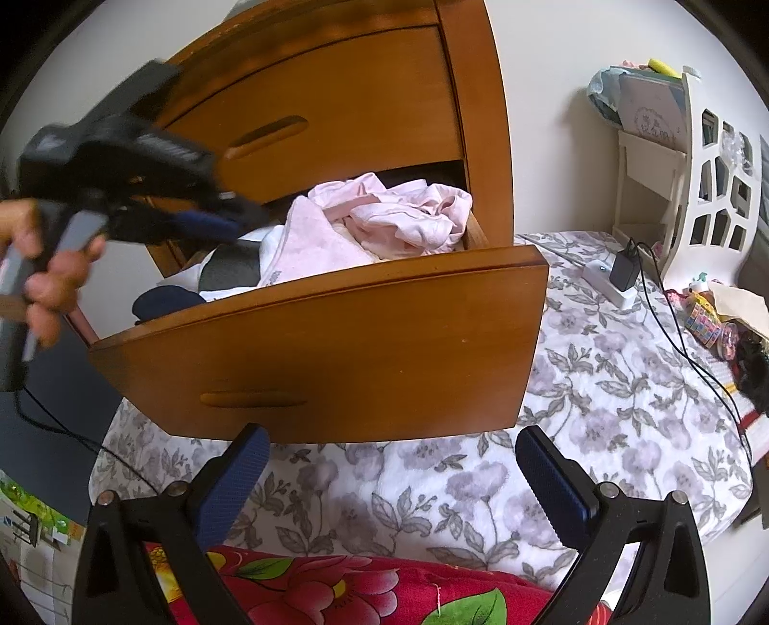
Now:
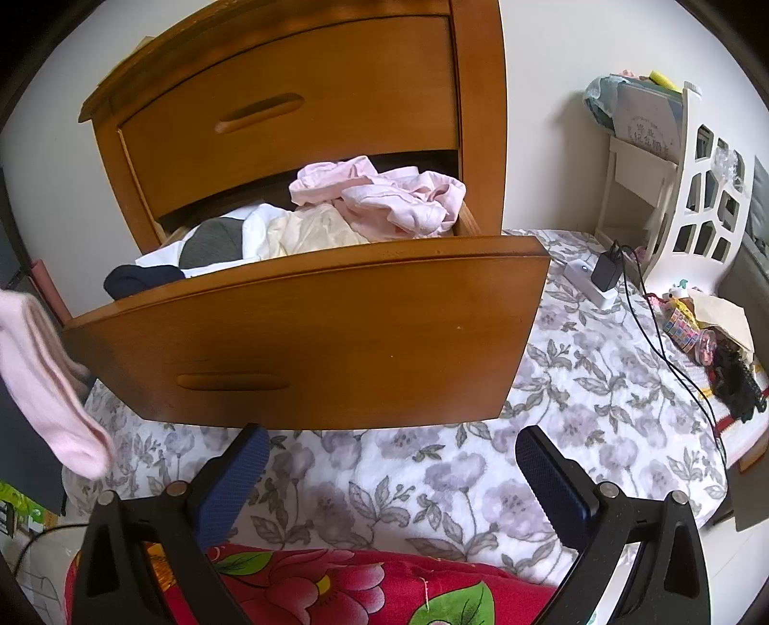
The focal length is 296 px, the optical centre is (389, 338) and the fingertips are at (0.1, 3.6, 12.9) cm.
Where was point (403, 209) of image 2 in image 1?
[409, 225]
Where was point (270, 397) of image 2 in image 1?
[289, 413]
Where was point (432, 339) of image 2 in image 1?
[439, 354]
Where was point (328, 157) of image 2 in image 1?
[337, 176]
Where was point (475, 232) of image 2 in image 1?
[481, 243]
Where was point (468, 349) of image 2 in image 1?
[476, 361]
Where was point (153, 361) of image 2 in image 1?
[175, 381]
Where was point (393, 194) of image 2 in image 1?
[399, 211]
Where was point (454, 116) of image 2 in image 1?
[455, 127]
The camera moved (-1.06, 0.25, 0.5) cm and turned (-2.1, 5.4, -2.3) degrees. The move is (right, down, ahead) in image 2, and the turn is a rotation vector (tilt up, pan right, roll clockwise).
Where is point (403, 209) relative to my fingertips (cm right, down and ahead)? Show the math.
Match in image 1: (409, 225)
Lens distortion: small
Corrected for the turn = (409, 225) rotated by (2.1, -5.4, 2.3) degrees = (386, 213)
Shift in x = 386 − 403 = -17 px
Pixels from centre = 386 − 389 = -3 px
Depth = (focal length × move right − pixels from centre × move ahead) ÷ shift = (296 × (-1.06) − (-3) × 0.5) ÷ (-17) = (-313.76 − (-1.5)) ÷ (-17) = -312.26 ÷ (-17) = 18.4 cm
Right of the camera ≈ 0.9 cm
Down from the camera ≈ -8.6 cm
Offset = (right, down, depth) − fingertips = (0.9, -8.6, 18.4) − (0.1, 3.6, 12.9) = (0.8, -12.2, 5.5) cm
Between the fingers? no
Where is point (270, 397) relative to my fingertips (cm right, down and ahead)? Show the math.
Match in image 1: (289, 413)
Lens distortion: too large to triangulate
Estimated depth ≈ 19.2 cm
Right of the camera ≈ -8.3 cm
Down from the camera ≈ 4.1 cm
Offset = (right, down, depth) − fingertips = (-8.3, 4.1, 19.2) − (0.1, 3.6, 12.9) = (-8.4, 0.5, 6.3) cm
Between the fingers? no
